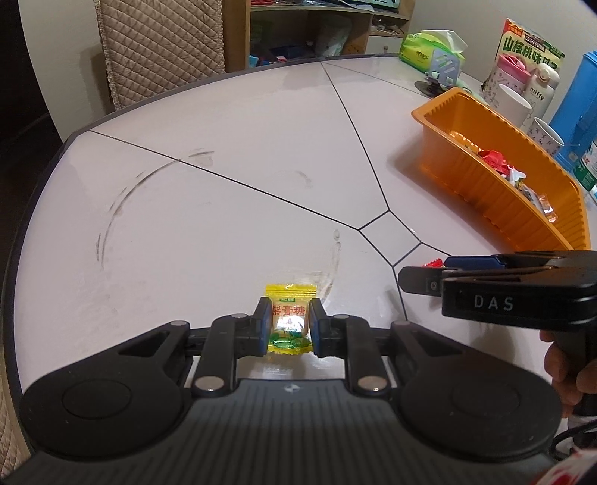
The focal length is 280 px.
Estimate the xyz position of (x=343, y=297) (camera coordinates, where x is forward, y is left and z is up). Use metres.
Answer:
(0.206, -0.039, -0.048)

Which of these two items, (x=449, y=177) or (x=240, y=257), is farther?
(x=449, y=177)

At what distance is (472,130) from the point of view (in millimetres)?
353

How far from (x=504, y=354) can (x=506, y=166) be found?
255 millimetres

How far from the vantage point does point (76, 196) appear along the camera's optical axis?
0.787 ft

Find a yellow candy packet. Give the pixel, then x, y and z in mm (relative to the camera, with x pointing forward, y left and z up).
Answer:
(290,323), at (148, 1, -48)

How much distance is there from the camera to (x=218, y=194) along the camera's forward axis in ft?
0.834

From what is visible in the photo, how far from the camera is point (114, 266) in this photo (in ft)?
0.661

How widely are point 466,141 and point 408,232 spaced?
9.82 inches

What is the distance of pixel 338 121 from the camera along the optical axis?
0.344m

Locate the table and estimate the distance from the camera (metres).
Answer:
(224, 149), 0.292 metres

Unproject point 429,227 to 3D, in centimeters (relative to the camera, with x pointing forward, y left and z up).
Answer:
(25.5, -13.8, 0.8)

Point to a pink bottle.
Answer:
[509, 71]

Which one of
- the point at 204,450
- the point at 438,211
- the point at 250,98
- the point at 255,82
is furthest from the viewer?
the point at 255,82

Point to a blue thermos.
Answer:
(578, 108)

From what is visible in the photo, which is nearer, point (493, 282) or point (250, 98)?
point (493, 282)

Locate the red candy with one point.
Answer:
(433, 263)

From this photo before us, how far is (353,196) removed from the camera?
26.7cm

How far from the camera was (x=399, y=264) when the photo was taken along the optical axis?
0.227 m

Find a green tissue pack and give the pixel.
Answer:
(429, 52)

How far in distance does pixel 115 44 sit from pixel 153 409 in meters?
0.998

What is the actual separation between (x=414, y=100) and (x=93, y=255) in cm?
52.6

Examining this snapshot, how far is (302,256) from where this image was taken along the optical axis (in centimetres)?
22.4
